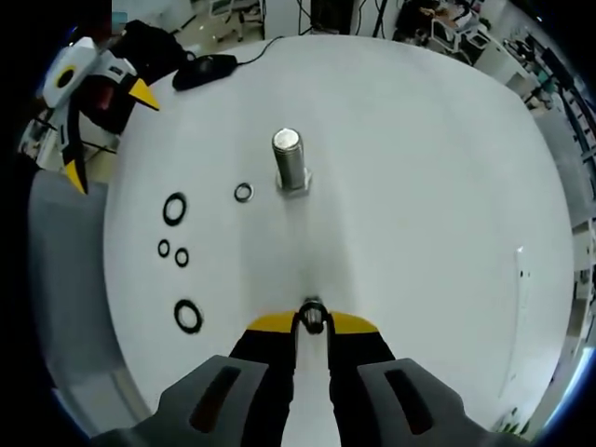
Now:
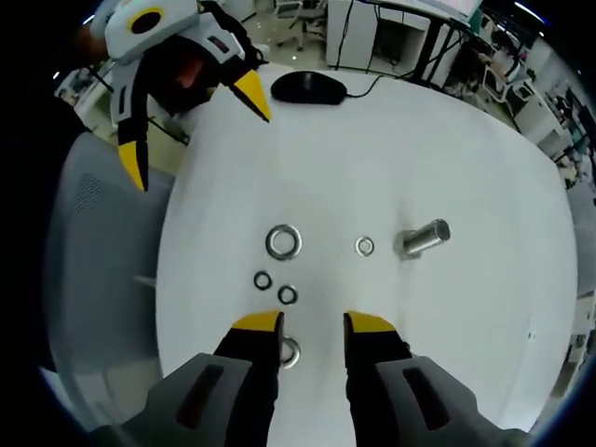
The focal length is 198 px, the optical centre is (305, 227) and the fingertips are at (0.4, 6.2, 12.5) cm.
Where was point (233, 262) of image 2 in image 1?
[144, 238]
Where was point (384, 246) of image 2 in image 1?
[264, 189]
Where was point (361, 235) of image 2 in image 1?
[239, 182]
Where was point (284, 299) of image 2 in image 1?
[179, 261]
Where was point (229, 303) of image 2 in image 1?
[146, 278]
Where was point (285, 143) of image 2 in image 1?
[181, 124]
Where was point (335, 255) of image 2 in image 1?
[216, 209]
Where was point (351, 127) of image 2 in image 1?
[238, 90]
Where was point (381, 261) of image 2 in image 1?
[262, 204]
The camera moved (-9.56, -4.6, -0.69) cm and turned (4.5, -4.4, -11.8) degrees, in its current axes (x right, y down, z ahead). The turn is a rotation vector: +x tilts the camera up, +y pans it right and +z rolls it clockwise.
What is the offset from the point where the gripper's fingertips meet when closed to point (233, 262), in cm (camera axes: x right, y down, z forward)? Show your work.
Same point in image 1: (144, 238)
Lens distortion: too large to triangulate
Estimated depth ~ 19.1 cm
Right of the camera ~ -7.3 cm
Down from the camera ~ 3.5 cm
Offset = (right, down, depth) - fingertips = (-7.3, 3.5, 19.1) - (0.4, 6.2, 12.5) = (-7.7, -2.7, 6.6) cm
Between the fingers? no
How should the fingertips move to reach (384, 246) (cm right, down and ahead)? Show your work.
Same point in image 1: (264, 189)
Lens distortion: small
With the camera's turn undone = (264, 189) rotated by (-4.5, 4.4, 11.8) degrees = (287, 199)
Parallax in x = 287 - 384 = -97 px
Pixels from centre = 287 - 305 = -18 px
Depth = (focal length * move right - pixels from centre * move ahead) / parallax = (198 * (-9.56) - (-18) * (-0.69)) / (-97) = (-1892.88 - 12.42) / (-97) = -1905.3 / (-97) = 19.6 cm
Right of the camera ~ 8.3 cm
Down from the camera ~ 1.9 cm
Offset = (right, down, depth) - fingertips = (8.3, 1.9, 19.6) - (0.4, 6.2, 12.5) = (7.9, -4.3, 7.1) cm
Between the fingers? no
